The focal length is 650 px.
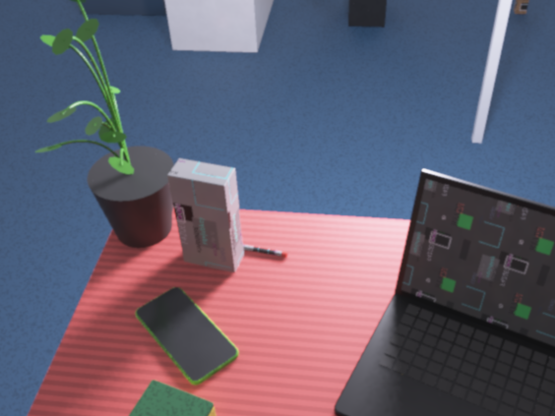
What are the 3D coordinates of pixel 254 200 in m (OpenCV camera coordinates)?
(-0.087, -0.030, 2.451)

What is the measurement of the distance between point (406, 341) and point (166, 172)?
42.7cm

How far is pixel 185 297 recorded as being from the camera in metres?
0.944

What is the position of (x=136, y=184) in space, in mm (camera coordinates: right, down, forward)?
(-210, -35, 965)

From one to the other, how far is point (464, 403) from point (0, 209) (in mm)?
2114

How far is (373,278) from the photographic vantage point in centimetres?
96.8

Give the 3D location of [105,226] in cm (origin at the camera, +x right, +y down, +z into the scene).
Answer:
(-62.8, 6.8, 237.4)

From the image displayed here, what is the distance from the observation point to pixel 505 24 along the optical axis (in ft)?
7.541

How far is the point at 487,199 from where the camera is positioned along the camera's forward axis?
81.2cm

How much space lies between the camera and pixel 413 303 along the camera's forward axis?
36.05 inches

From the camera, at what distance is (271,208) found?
241.5 centimetres

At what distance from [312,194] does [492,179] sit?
27.18 inches

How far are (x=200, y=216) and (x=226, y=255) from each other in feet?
0.253

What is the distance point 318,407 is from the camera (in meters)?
0.815

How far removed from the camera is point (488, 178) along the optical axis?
8.174ft

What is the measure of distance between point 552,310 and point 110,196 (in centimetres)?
62.1

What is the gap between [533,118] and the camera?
2768 millimetres
